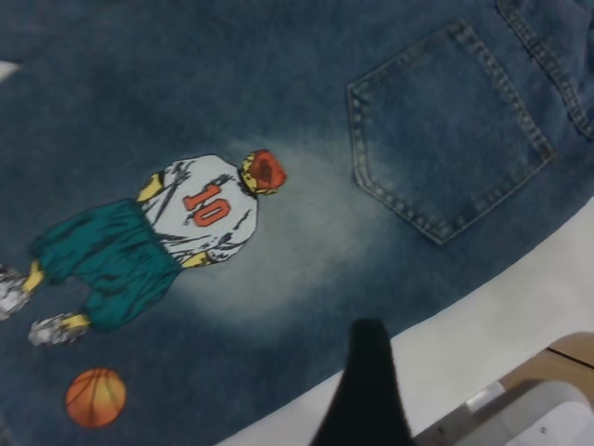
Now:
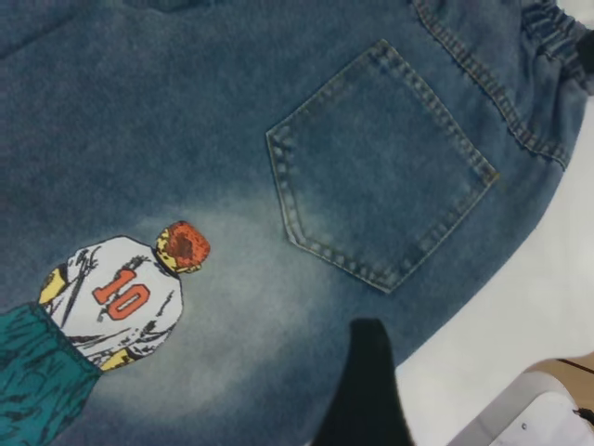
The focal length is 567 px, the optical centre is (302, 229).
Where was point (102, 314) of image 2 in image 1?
[188, 219]
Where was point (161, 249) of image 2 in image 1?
[246, 170]
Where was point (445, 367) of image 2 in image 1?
[486, 319]
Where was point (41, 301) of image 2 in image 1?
[139, 199]
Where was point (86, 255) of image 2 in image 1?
[181, 167]
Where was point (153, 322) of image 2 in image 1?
[230, 234]
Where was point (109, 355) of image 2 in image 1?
[190, 255]
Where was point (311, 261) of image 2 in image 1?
[373, 204]
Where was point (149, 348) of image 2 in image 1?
[224, 256]
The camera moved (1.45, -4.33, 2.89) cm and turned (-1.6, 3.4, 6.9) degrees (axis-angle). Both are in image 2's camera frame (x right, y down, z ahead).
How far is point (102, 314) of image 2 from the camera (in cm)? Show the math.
Match in image 1: (188, 219)
Lens distortion: small
With the camera's turn undone = (188, 219) rotated by (1.6, -3.4, -6.9) degrees = (151, 219)
Parallax in y = 219 - 314 = -95 px
Pixels from centre = 219 - 229 = -10 px
Depth = (focal length * move down - pixels from centre * move ahead) / parallax = (567 * (-4.33) - (-10) * 2.89) / (-95) = (-2455.11 - (-28.9)) / (-95) = -2426.21 / (-95) = 25.5 cm
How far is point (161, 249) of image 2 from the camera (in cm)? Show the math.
Match in image 1: (246, 170)
Lens distortion: small
With the camera's turn undone = (246, 170) rotated by (1.6, -3.4, -6.9) degrees = (204, 163)
Parallax in y = 163 - 249 = -86 px
Pixels from centre = 163 - 229 = -66 px
Depth = (focal length * move down - pixels from centre * move ahead) / parallax = (567 * (-4.33) - (-66) * 2.89) / (-86) = (-2455.11 - (-190.74)) / (-86) = -2264.37 / (-86) = 26.3 cm
